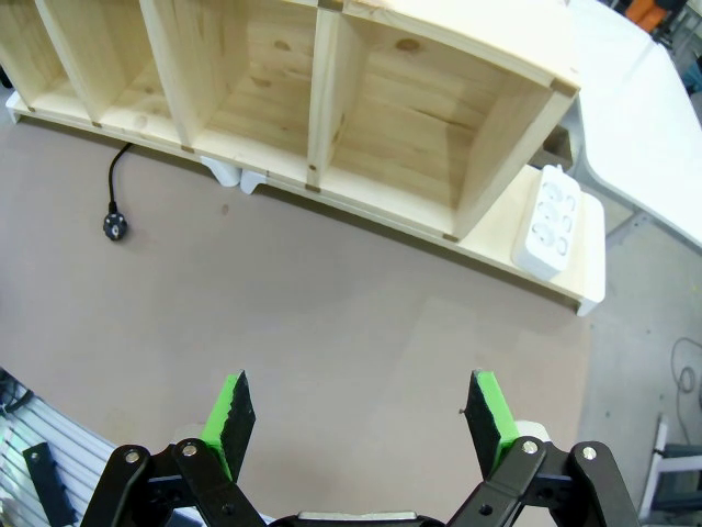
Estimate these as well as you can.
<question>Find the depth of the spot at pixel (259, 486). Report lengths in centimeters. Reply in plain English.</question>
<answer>The estimated depth of the spot at pixel (259, 486) from the camera is 41.5 cm.</answer>
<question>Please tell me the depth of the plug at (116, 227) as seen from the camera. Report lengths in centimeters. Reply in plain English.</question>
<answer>From the look of it, the plug at (116, 227) is 48.2 cm from the camera.</answer>
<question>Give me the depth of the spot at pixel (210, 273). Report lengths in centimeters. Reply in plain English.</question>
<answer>In camera coordinates, the spot at pixel (210, 273) has a depth of 50.7 cm.</answer>
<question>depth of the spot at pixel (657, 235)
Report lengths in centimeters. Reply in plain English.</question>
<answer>From the lens, the spot at pixel (657, 235) is about 185.7 cm away.</answer>
